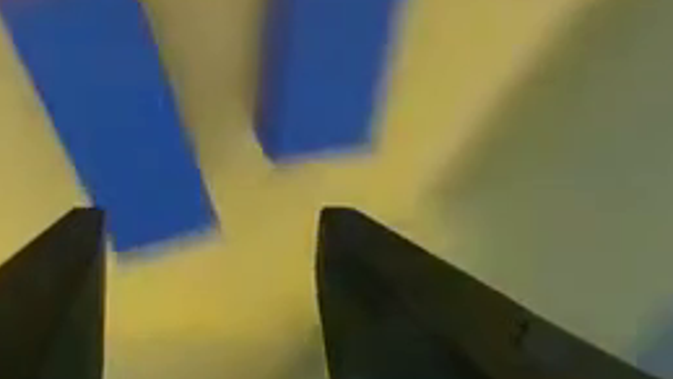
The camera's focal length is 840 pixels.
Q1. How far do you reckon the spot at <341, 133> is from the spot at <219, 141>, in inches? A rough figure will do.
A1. About 1 in.

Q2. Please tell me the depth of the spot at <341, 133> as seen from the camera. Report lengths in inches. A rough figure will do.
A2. About 8 in.

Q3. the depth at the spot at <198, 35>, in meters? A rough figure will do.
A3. About 0.18 m.

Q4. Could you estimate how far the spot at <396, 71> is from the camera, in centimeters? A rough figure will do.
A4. About 21 cm.

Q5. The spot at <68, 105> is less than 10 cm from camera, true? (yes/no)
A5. No.

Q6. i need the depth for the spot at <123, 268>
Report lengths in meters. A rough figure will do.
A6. About 0.22 m.

